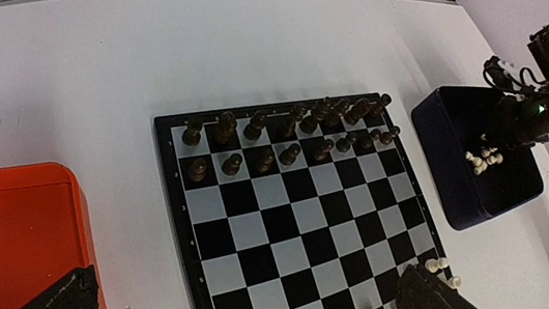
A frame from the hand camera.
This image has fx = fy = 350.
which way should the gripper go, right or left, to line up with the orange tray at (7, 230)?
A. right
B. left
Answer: B
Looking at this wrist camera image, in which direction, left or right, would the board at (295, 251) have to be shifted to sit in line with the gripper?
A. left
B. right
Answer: A
